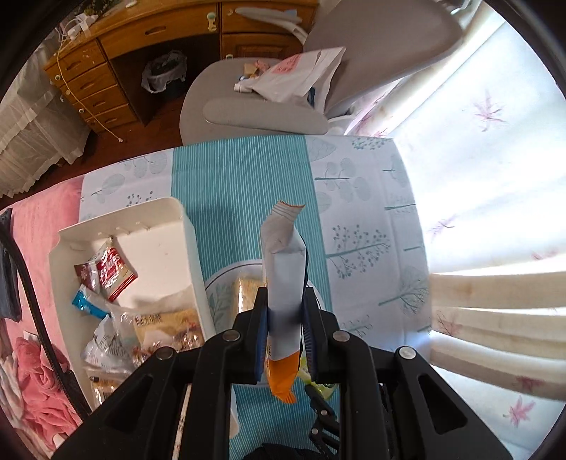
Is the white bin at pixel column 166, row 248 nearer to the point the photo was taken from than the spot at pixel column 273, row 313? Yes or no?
No.

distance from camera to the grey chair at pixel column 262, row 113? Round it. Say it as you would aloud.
Thirteen inches.

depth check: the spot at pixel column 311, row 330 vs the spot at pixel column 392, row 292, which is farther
The spot at pixel column 392, row 292.

